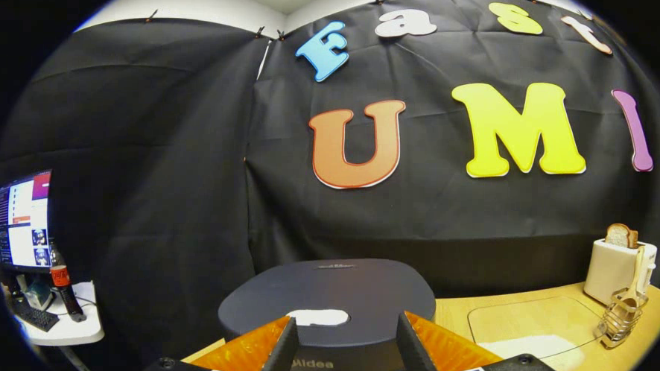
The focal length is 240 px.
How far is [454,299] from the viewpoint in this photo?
0.441 m

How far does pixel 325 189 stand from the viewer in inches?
24.53

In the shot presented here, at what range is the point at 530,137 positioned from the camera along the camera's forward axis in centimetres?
37.2

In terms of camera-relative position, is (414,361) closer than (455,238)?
Yes

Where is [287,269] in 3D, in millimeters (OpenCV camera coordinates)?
(-56, 119, 280)

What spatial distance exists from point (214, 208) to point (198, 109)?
1.339 feet

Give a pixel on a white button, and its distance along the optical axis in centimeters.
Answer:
(318, 317), 15.2 centimeters

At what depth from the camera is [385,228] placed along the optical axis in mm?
531

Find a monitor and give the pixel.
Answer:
(21,220)

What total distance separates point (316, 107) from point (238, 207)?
1.448 ft

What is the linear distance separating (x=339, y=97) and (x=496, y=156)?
477 mm

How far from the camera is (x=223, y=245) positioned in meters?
0.678

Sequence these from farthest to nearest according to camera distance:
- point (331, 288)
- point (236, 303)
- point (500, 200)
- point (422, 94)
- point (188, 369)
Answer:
point (422, 94), point (500, 200), point (331, 288), point (236, 303), point (188, 369)

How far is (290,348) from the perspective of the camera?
0.102 metres

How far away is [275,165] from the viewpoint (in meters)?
0.713

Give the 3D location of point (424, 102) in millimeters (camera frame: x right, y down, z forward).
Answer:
(233, -250, 537)

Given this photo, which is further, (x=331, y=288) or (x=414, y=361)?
(x=331, y=288)

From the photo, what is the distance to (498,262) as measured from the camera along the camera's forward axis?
0.404 metres

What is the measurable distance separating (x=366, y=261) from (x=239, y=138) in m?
0.695
